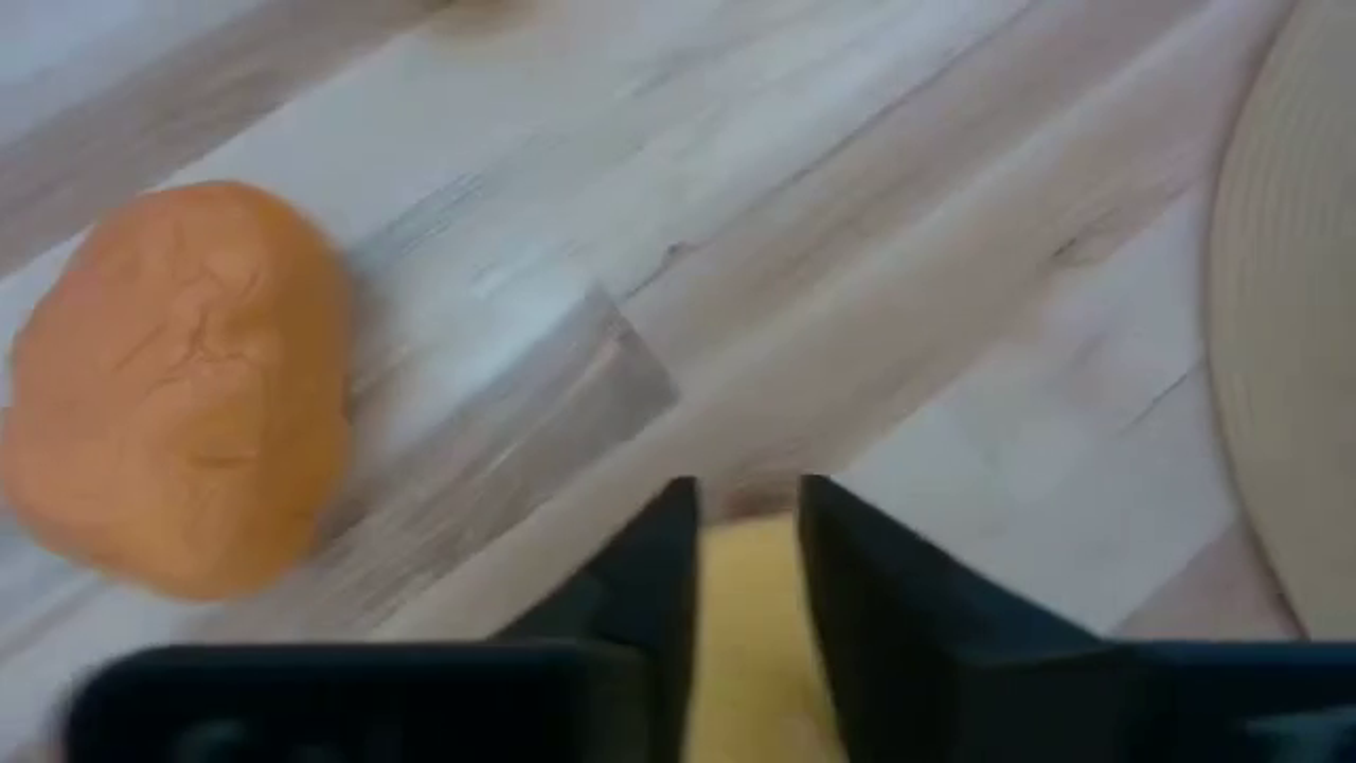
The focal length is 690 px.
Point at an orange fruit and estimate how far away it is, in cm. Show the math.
Pixel: (181, 382)
Endpoints: (155, 590), (211, 183)
Apparent size = sqrt((211 - 155)**2 + (590 - 183)**2) = 411 px
Physical size ~ 8.6 cm
Distance from the camera = focal length * physical size / apparent size = 690 * 8.6 / 411 = 14.4 cm
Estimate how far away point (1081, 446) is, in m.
0.206
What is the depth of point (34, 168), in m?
0.184
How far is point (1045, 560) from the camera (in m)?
0.201
